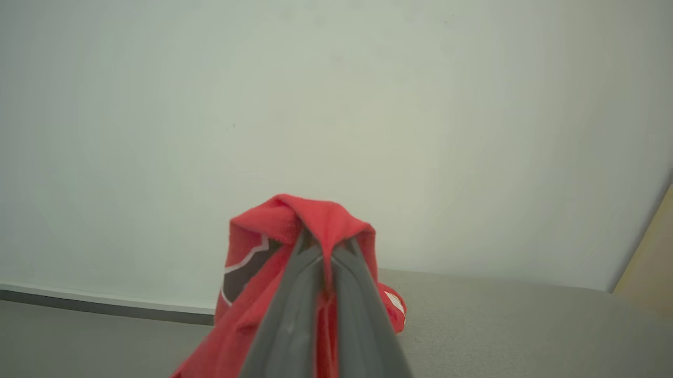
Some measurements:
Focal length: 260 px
The distance between the lens and the spot at x=464, y=293 is 0.544 m.
The spot at x=62, y=253 is at a depth of 0.667 m.
distance from the spot at x=465, y=220 to the spot at x=133, y=198 is roughly 0.888 m
The estimated distance from the spot at x=464, y=293 to the spot at x=269, y=152 is 0.553 m.
The depth of the spot at x=133, y=198 is 0.640 m.
The straight-line distance between the spot at x=56, y=181 and the spot at x=470, y=291 is 1.034 m.
Seen from the camera, the spot at x=56, y=181 lies at a depth of 0.611 m.
